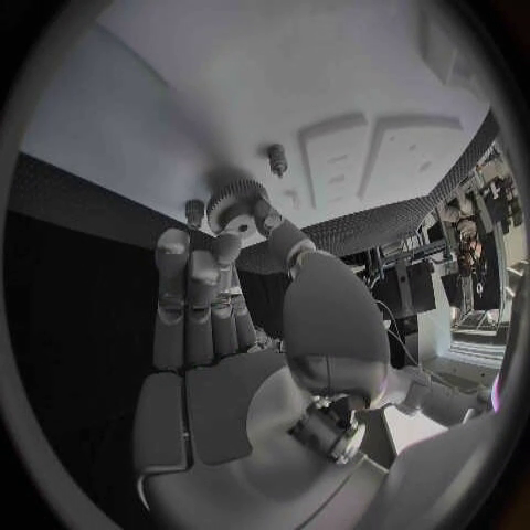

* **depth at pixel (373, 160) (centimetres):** 10
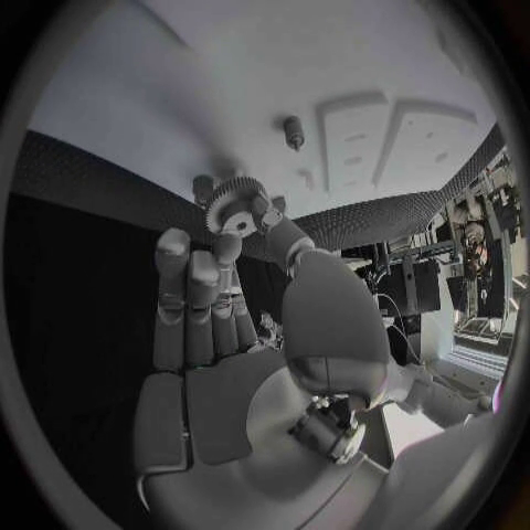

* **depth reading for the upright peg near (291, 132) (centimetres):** 9
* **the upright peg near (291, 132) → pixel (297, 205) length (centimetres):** 13
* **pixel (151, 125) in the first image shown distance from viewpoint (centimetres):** 6
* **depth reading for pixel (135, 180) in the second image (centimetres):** 11
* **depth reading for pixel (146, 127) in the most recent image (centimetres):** 7
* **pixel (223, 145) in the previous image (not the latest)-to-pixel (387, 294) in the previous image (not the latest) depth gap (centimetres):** 87
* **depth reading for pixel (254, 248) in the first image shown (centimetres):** 33
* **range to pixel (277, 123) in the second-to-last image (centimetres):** 8
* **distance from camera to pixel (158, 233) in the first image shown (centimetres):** 19
